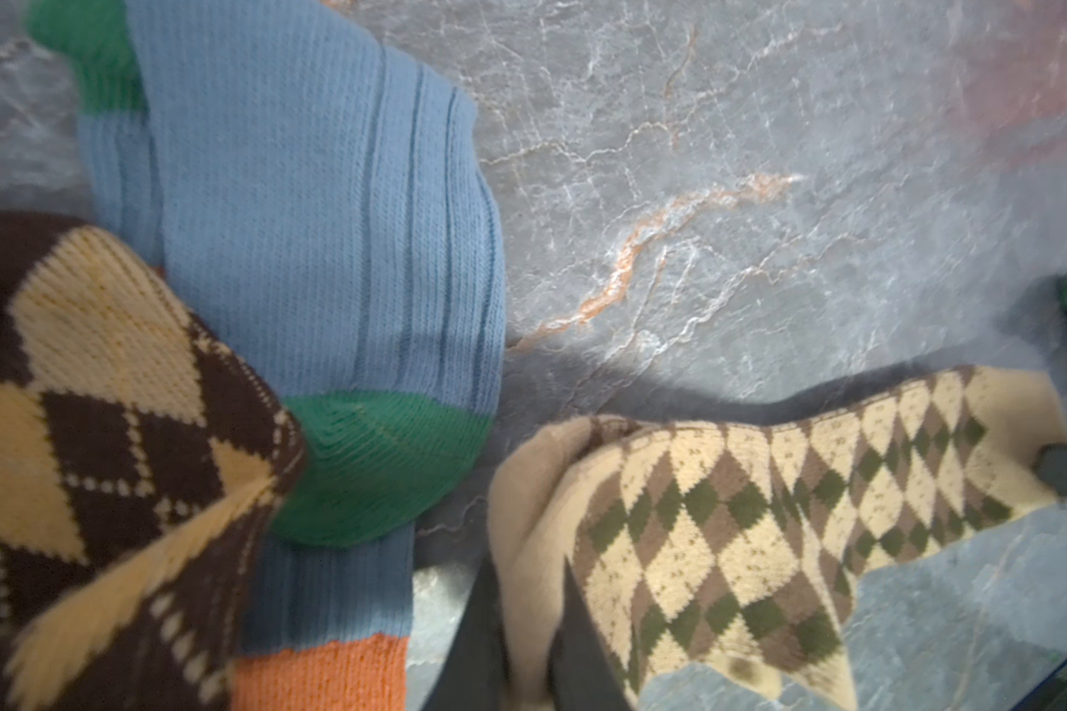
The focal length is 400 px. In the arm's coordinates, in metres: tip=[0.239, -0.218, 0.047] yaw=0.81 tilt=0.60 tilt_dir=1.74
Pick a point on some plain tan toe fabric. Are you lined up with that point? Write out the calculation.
Plain tan toe fabric: at (522, 626)
Where the gripper would land if it went straight down: (475, 519)
Offset right in the picture ≈ -0.008 m, ignoring height (the point only appears right of the landing spot because of the viewpoint)
Offset up in the picture ≈ 0.005 m, ignoring height (the point only appears below the landing spot because of the viewpoint)
Picture right, in the arm's axes = (cos(yaw), sin(yaw)) = (cos(0.81), sin(0.81)) = (0.689, 0.724)
Picture up, in the arm's axes = (-sin(yaw), cos(yaw)) = (-0.724, 0.689)
Move = offset right · picture right + offset up · picture up = -0.008 · (0.689, 0.724) + 0.005 · (-0.724, 0.689) = (-0.009, -0.002) m
New position = tip + move = (0.239, -0.218) + (-0.009, -0.002) = (0.230, -0.220) m
Length of the move = √((-0.009)² + (-0.002)²) = 0.009 m
Lined up (within 0.02 m)? 0.009 < 0.02, so yes
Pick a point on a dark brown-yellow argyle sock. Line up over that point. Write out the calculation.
Dark brown-yellow argyle sock: at (89, 397)
Where the gripper would land if it went straight down: (475, 519)
Offset right in the picture ≈ -0.086 m
Offset up in the picture ≈ 0.041 m
Picture right, in the arm's axes = (cos(yaw), sin(yaw)) = (cos(0.81), sin(0.81)) = (0.689, 0.724)
Picture up, in the arm's axes = (-sin(yaw), cos(yaw)) = (-0.724, 0.689)
Move = offset right · picture right + offset up · picture up = -0.086 · (0.689, 0.724) + 0.041 · (-0.724, 0.689) = (-0.089, -0.034) m
New position = tip + move = (0.239, -0.218) + (-0.089, -0.034) = (0.150, -0.252) m
Length of the move = √((-0.089)² + (-0.034)²) = 0.095 m
Lined up to begin with (within 0.02 m)? 0.095 ≥ 0.02, so no
